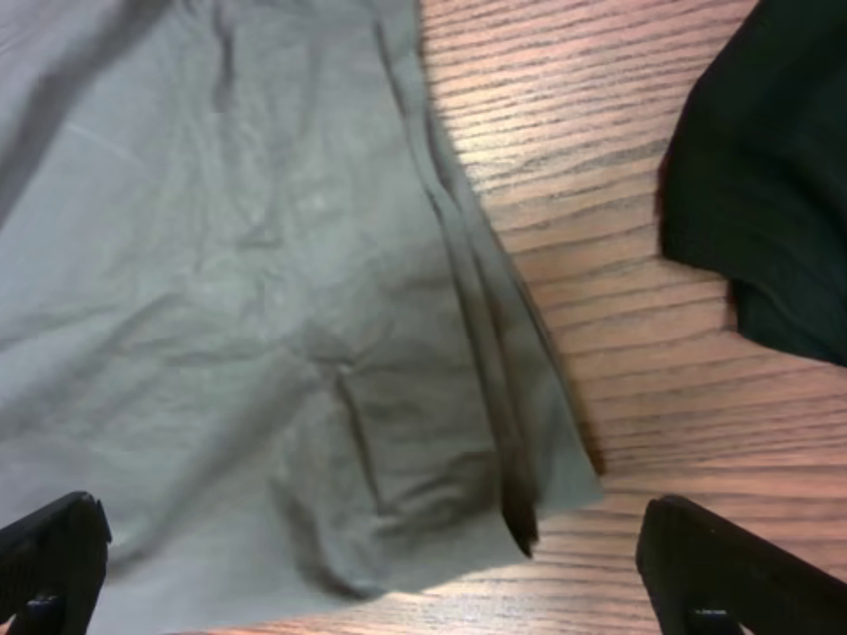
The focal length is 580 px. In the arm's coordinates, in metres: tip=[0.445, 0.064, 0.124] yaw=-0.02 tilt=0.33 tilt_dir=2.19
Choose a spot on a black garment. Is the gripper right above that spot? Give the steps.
Black garment: pixel (803, 175)
Spot straight below the gripper: (441, 350)
Offset right in the image ≈ 0.110 m
Offset up in the image ≈ 0.064 m
Image right, in the arm's axes = (cos(yaw), sin(yaw)) = (cos(-0.02), sin(-0.02)) = (1.000, -0.020)
Image up, in the arm's axes = (-sin(yaw), cos(yaw)) = (0.020, 1.000)
Move = offset right × image right + offset up × image up = 0.110 × (1.000, -0.020) + 0.064 × (0.020, 1.000) = (0.111, 0.062) m
Goal = tip + move = (0.445, 0.064) + (0.111, 0.062) = (0.556, 0.126) m
Distance to move = √(0.111² + 0.062²) = 0.127 m
Lined up (within 0.02 m)? 0.127 ≥ 0.02, so no
